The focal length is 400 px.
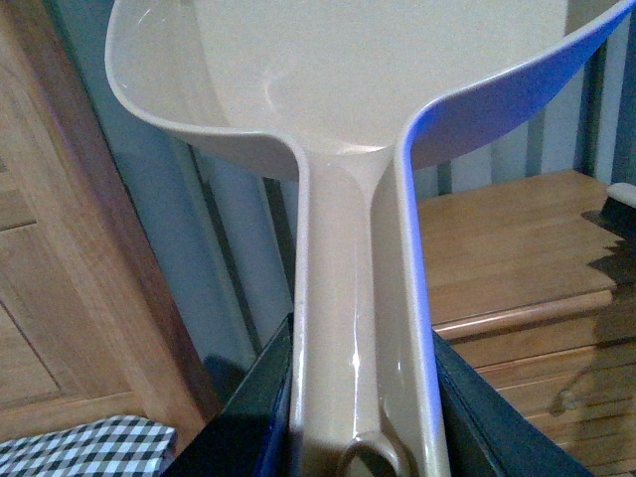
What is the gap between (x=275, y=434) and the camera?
64 millimetres

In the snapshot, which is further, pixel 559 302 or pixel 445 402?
pixel 559 302

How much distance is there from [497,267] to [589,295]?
11.9 cm

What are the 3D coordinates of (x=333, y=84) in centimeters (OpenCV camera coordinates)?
(0.7, -7.5, 18.7)

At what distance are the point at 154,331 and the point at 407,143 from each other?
0.399 meters

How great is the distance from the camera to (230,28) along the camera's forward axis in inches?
8.28

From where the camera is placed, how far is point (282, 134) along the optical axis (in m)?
0.100

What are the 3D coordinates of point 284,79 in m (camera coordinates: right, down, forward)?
(-0.016, -0.081, 0.196)

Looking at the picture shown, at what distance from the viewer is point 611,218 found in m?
0.612

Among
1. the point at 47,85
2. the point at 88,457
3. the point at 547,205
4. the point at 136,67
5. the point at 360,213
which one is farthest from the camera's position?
the point at 547,205

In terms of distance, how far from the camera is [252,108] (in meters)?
0.197

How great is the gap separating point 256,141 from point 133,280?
34.7 centimetres

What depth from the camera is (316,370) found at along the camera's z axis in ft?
0.263

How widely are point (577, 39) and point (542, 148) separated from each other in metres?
0.835

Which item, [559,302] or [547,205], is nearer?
[559,302]

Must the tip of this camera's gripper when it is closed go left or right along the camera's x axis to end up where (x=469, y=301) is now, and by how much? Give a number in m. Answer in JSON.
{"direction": "right", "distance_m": 0.188}

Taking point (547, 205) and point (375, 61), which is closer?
point (375, 61)

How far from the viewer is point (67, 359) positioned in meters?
0.447

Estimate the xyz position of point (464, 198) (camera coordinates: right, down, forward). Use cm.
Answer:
(30.4, -9.5, 81.8)

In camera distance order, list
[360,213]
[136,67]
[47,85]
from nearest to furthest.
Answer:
[360,213]
[136,67]
[47,85]

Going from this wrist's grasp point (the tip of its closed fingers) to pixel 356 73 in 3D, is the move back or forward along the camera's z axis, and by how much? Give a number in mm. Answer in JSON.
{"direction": "forward", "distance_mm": 83}

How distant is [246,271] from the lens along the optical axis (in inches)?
33.71

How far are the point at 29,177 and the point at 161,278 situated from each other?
162 millimetres

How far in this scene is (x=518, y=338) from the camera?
0.501 meters

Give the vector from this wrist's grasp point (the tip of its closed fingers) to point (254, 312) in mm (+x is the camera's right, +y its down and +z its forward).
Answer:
(-151, 134, 798)

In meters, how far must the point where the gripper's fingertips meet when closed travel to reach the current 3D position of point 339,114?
0.114

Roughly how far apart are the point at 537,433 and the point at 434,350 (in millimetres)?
23
